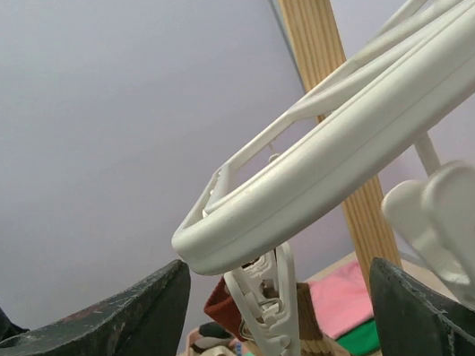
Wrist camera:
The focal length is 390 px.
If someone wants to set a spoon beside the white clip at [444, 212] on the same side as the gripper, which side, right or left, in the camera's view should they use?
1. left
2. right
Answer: 1.
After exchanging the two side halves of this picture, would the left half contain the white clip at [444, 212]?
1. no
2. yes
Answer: 2.
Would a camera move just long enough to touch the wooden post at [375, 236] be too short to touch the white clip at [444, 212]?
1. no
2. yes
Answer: 1.
